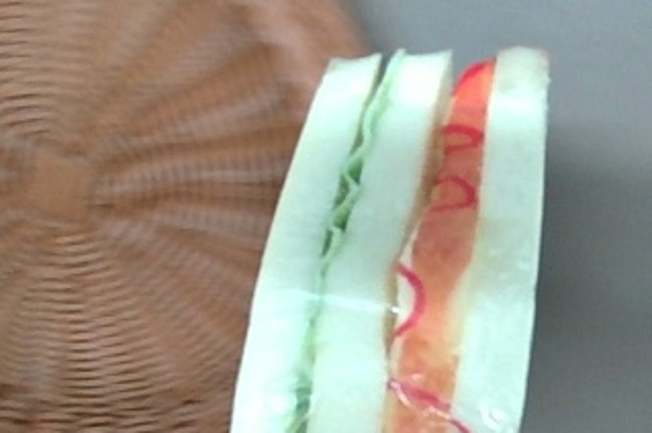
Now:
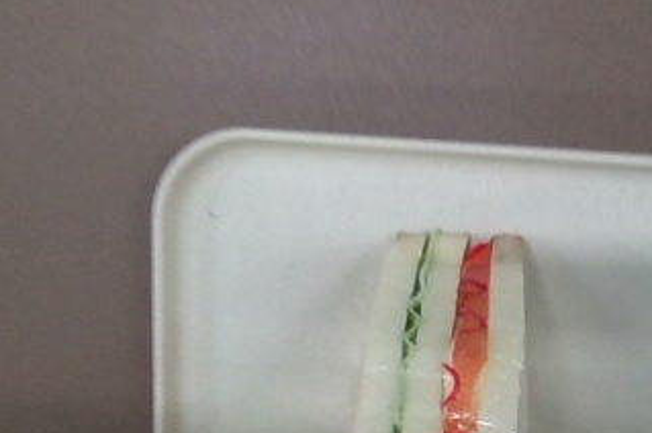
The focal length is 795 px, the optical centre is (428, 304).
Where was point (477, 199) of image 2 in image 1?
out of view
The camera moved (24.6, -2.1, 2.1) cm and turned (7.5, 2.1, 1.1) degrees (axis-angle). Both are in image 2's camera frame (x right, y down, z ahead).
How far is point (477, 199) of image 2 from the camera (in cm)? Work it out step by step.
Same point in image 1: out of view, so can't triangulate
Depth by eye: about 28.5 cm
